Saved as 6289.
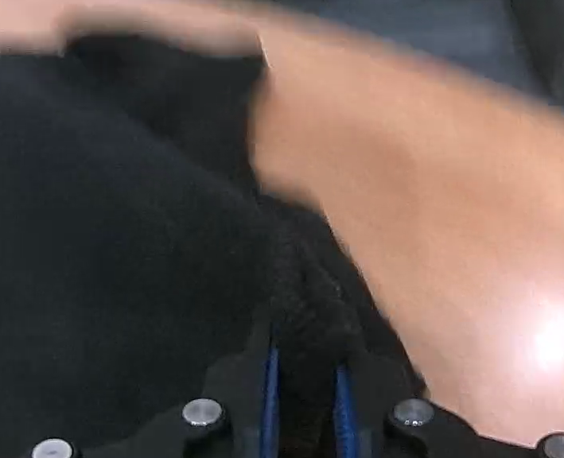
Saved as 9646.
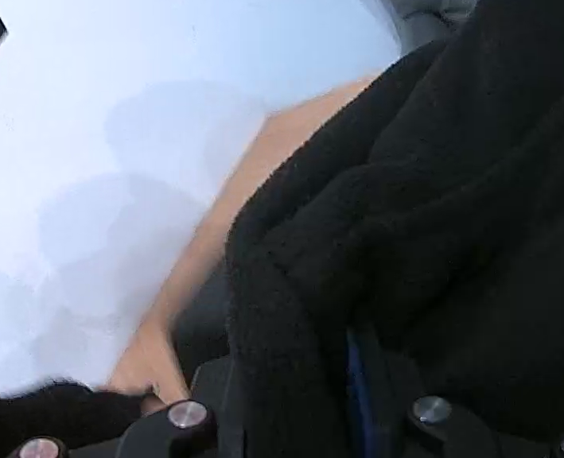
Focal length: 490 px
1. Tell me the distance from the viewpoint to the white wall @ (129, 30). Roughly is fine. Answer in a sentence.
In this image, the depth of the white wall @ (129, 30) is roughly 89cm.
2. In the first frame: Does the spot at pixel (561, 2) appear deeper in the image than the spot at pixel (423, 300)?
Yep.
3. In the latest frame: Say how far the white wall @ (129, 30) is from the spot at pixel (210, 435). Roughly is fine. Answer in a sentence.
Measured point to point, the white wall @ (129, 30) and the spot at pixel (210, 435) are 96cm apart.
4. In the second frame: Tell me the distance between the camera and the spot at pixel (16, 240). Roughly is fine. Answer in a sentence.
Relative to the camera, the spot at pixel (16, 240) sits at a depth of 81cm.
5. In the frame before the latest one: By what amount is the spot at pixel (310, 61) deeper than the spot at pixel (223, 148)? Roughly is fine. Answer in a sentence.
The additional distance from the camera to the spot at pixel (310, 61), beyond the spot at pixel (223, 148), is 3cm.
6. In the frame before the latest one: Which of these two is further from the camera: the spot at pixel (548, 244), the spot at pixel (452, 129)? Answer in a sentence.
Out of the spot at pixel (548, 244) and the spot at pixel (452, 129), the one further from the camera is the spot at pixel (452, 129).
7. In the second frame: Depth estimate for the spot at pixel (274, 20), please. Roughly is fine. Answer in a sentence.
The spot at pixel (274, 20) sits 103cm from the camera.
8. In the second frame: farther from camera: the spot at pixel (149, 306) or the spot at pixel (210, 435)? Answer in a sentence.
Of the spot at pixel (149, 306) and the spot at pixel (210, 435), the more remote from the camera is the spot at pixel (149, 306).
